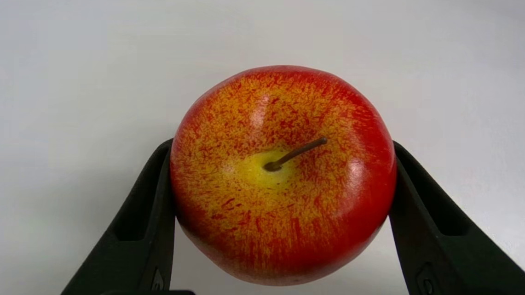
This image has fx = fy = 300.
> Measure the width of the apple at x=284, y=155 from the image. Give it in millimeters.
roughly 69mm
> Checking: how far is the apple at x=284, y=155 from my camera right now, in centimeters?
roughly 8.9cm
